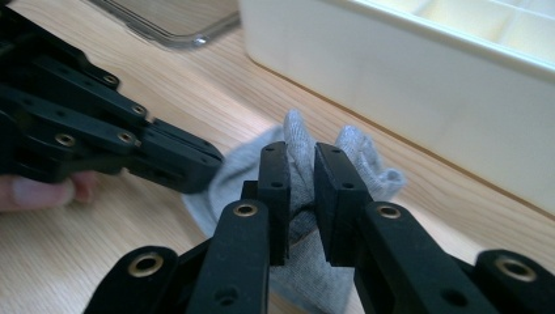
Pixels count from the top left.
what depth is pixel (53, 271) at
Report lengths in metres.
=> It's about 0.13 metres away.
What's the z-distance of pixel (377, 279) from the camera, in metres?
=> The depth is 0.06 metres.
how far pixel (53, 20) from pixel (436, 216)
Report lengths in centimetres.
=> It's about 36 centimetres.
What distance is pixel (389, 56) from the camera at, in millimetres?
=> Approximately 154 millimetres.
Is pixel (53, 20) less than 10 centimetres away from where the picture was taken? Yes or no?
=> No
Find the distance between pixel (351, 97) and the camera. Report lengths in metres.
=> About 0.19 metres.
